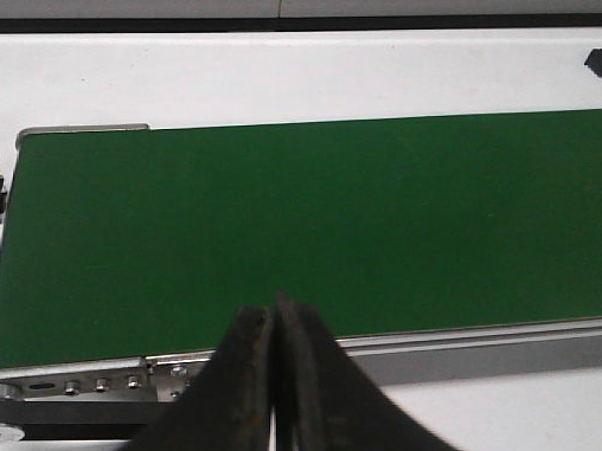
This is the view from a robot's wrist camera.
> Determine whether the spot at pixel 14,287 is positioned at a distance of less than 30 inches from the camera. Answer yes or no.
yes
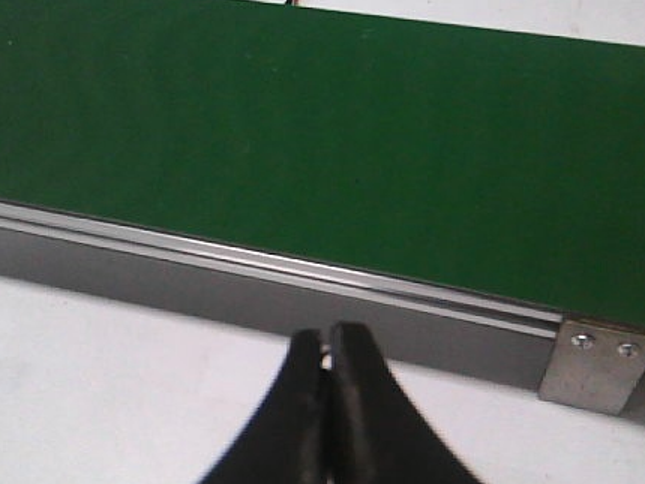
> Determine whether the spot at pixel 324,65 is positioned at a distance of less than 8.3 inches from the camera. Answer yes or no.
no
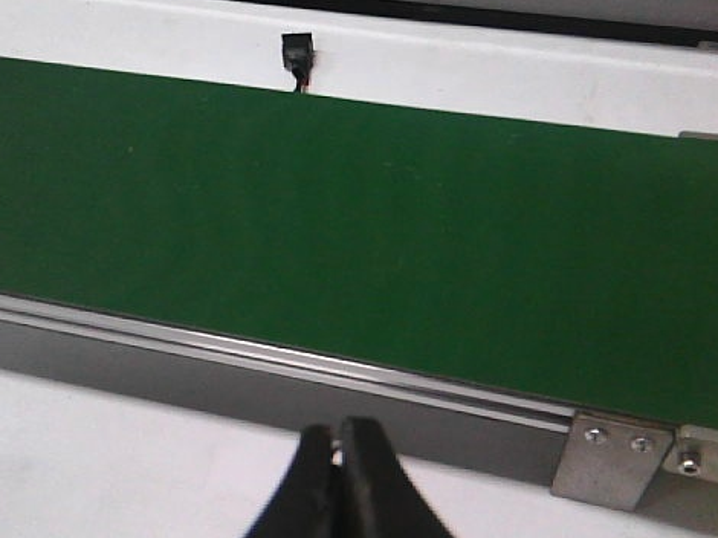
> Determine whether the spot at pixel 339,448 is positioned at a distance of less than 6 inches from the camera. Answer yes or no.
yes
